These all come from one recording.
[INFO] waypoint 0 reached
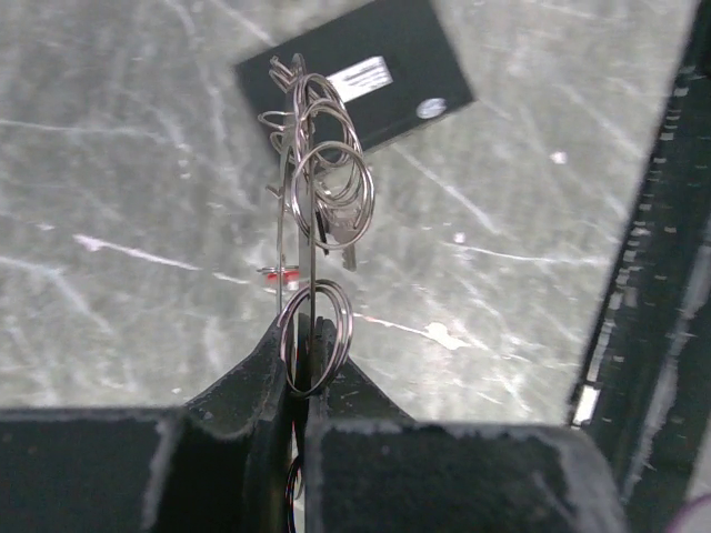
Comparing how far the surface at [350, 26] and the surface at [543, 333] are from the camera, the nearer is the surface at [350, 26].
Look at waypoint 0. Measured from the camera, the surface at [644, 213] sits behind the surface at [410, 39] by 55 millimetres.
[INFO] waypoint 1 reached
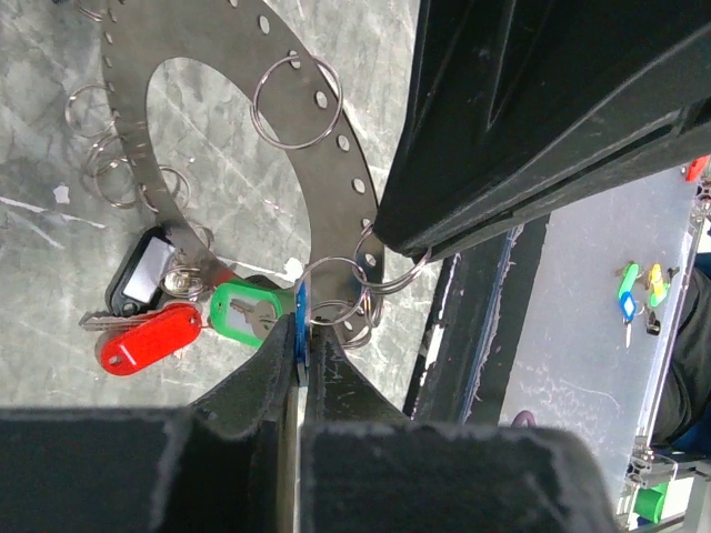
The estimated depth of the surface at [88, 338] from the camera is 210 millimetres.
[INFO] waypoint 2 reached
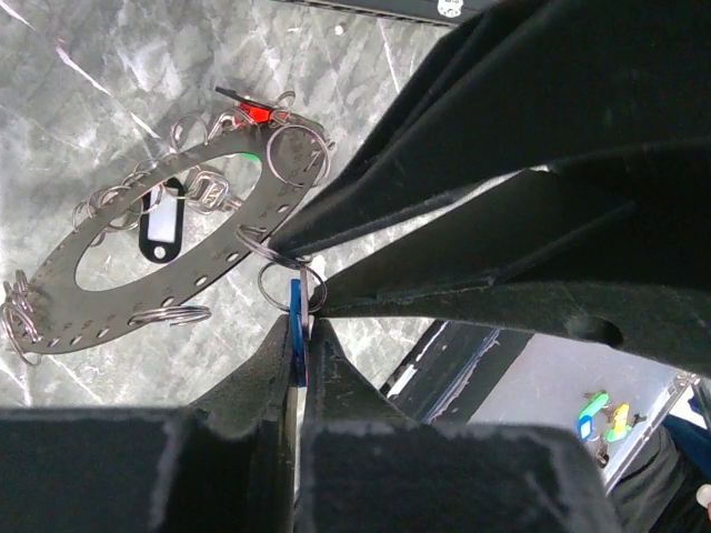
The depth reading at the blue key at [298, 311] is 126 millimetres.
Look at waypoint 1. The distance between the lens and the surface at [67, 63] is 190 millimetres.
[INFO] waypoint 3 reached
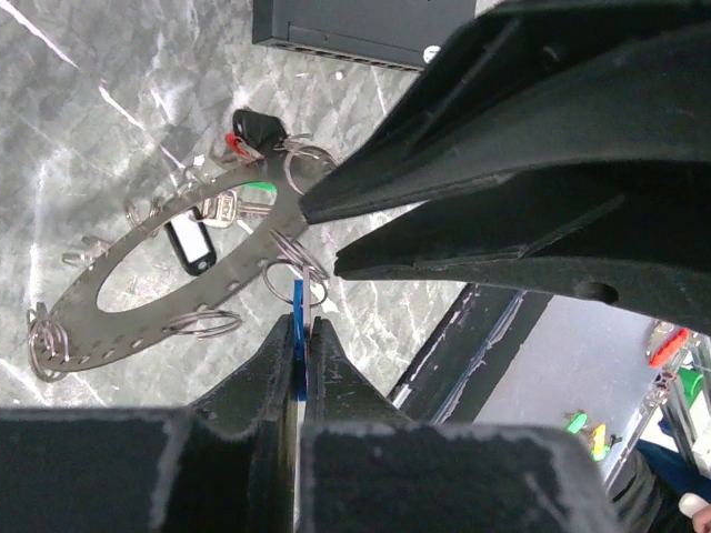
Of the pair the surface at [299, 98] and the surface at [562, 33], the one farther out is the surface at [299, 98].
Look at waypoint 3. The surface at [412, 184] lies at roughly 121 millimetres from the camera.
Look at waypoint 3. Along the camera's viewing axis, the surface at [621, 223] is 116 millimetres out.
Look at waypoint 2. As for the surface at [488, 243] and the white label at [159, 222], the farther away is the white label at [159, 222].
